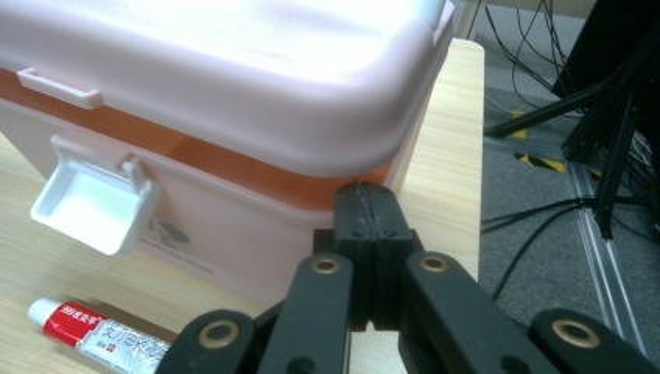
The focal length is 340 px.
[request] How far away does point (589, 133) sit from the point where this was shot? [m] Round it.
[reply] 1.10 meters
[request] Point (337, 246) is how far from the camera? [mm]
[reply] 78 millimeters
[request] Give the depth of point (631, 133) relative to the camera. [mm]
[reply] 1006 millimeters
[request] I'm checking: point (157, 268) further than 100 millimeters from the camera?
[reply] Yes
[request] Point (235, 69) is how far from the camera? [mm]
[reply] 84 millimeters
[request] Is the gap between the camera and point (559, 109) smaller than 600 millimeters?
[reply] No
